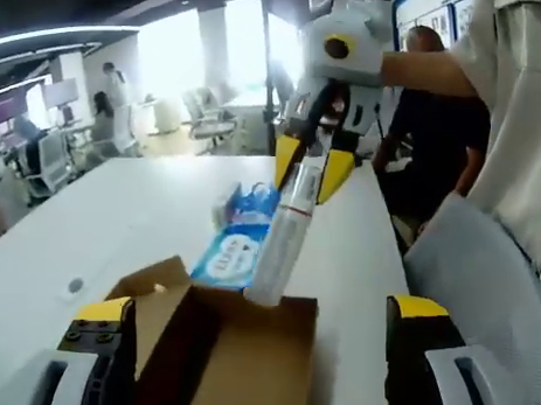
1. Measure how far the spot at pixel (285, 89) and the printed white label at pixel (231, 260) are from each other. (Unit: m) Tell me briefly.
0.893 m
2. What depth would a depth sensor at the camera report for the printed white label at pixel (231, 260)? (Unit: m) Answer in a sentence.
I'd estimate 0.383 m.
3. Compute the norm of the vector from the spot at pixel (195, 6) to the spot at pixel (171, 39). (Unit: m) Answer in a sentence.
I'd say 0.891 m.
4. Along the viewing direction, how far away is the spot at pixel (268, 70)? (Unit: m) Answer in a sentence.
It's roughly 0.954 m from the lens.
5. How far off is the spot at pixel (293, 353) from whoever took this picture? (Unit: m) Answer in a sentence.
That's 0.275 m.
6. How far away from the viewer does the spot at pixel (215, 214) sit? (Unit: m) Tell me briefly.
0.496 m or so.
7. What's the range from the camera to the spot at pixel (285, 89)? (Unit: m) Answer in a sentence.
I'd estimate 1.029 m.
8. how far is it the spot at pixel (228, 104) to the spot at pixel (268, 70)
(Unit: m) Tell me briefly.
1.449 m
